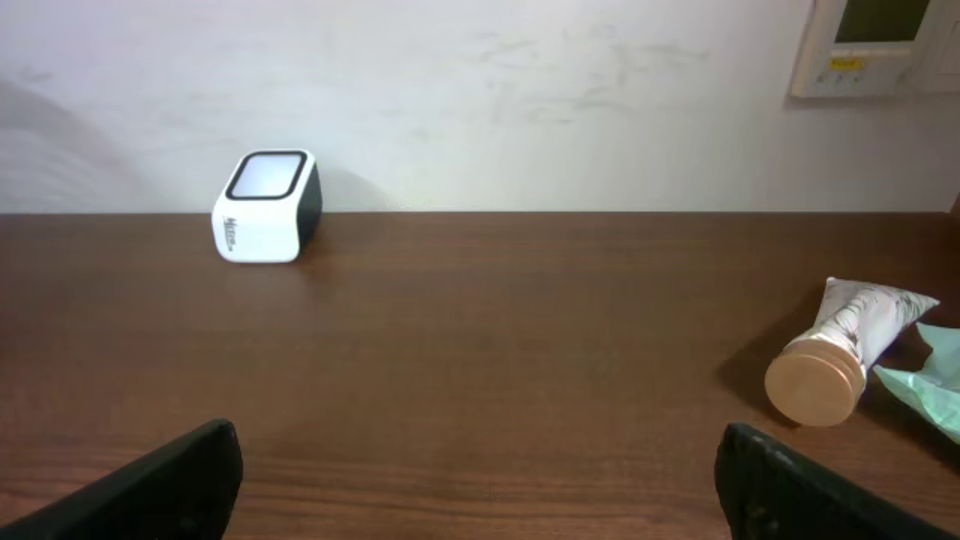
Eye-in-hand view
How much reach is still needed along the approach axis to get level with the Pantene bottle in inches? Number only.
6.6
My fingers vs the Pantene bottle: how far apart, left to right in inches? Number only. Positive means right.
8.0
